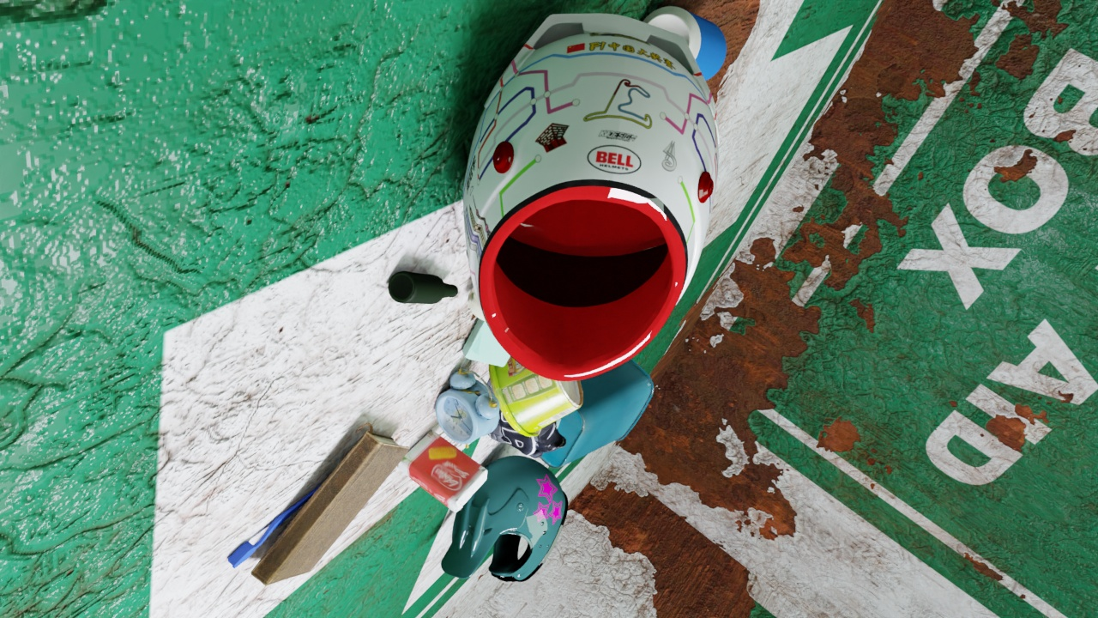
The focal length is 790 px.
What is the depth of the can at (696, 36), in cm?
96.4
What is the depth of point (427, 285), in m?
0.82
